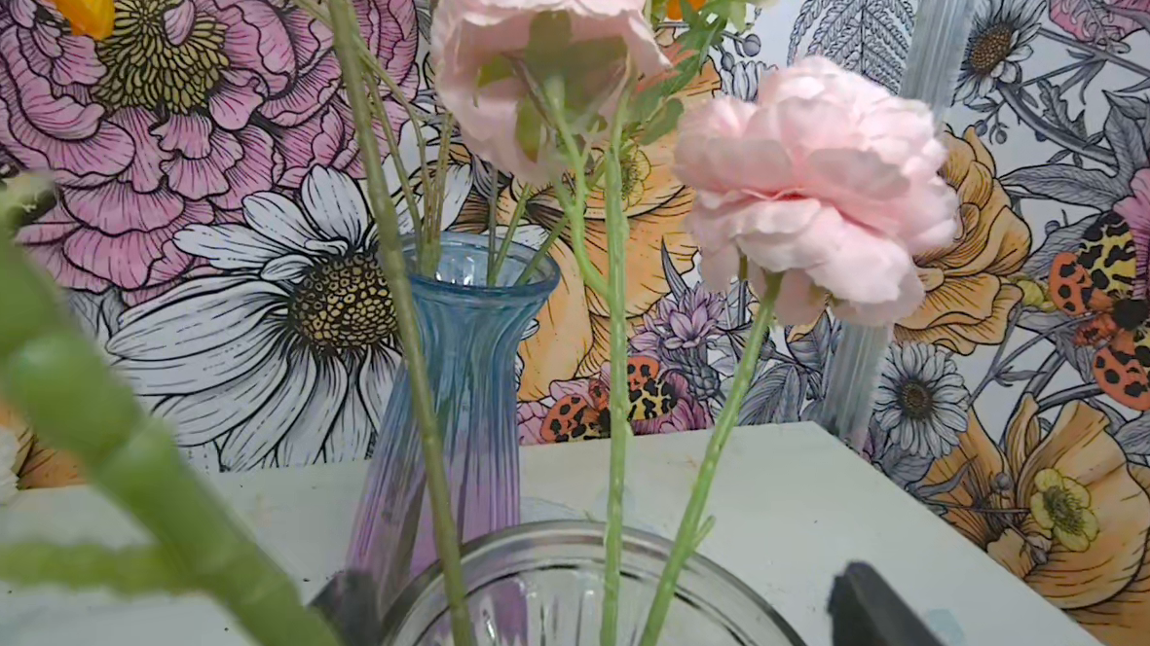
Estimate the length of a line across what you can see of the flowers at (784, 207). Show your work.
True span ≈ 6.3 cm
Opposite edges: (693, 231), (938, 169)
Span in pixels = sqrt((938 - 693)^2 + (231 - 169)^2) = 253 px
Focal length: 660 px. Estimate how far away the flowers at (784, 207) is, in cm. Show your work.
Distance from the camera = focal length * true span / span in pixels = 660 * 6.3 / 253 = 16.4 cm
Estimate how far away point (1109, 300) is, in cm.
57.3
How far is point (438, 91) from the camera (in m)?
0.21
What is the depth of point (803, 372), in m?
0.78
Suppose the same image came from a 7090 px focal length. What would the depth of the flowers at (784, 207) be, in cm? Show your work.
Distance from the camera = focal length * true span / span in pixels = 7090 * 6.3 / 253 = 176.5 cm
